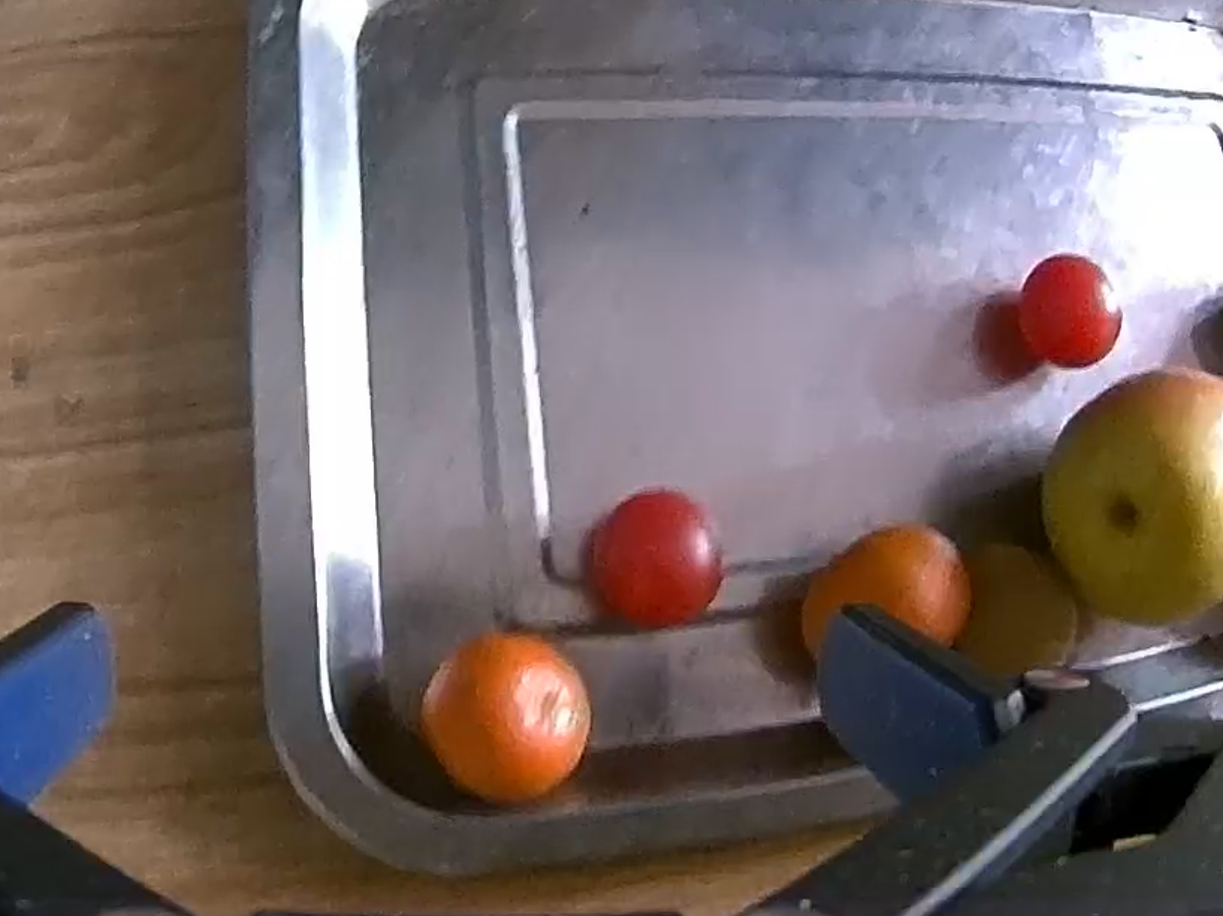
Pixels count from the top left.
Quick one: is the small orange at (501,703) under 4.1 cm wide? Return a boolean.
True
Who's closer to the camera, the steel tray or the small orange at (501,703)?
small orange
Estimate how far from the lens the small red tomato at (651,553) is. Answer in cm. Round it. Leave out the unit.
19
